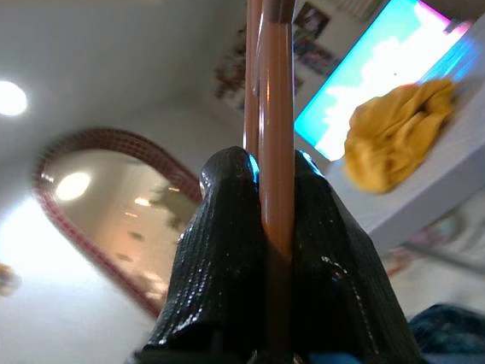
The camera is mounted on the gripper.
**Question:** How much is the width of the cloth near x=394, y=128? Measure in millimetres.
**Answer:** 138 millimetres

